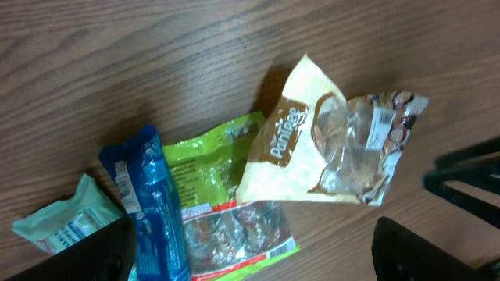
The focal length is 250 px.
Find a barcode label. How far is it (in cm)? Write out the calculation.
Location: (383, 118)
Edges: (376, 149), (385, 108)
Span in the image = √((385 − 376)² + (149 − 108)²) = 42 px
Real span ≈ 4.9 cm
Depth = focal length × real span ÷ span in the image = 250 × 4.9 ÷ 42 = 29.2 cm
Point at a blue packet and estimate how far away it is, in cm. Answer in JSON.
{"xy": [133, 160], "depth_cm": 22.3}
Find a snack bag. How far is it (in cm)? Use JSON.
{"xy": [329, 144], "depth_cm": 27.7}
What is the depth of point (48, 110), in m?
0.23
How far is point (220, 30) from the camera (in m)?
0.26
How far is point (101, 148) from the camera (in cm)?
24.7
